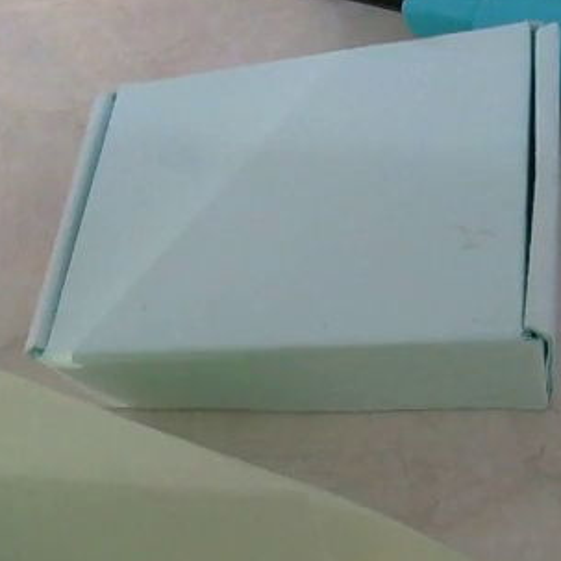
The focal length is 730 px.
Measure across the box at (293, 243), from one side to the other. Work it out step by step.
Actual size ≈ 11.1 cm
Opposite edges: (293, 60), (293, 410)
Size in pixels = 410 − 60 = 350 px
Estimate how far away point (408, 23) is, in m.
0.257
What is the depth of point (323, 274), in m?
0.197
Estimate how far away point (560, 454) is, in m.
0.202
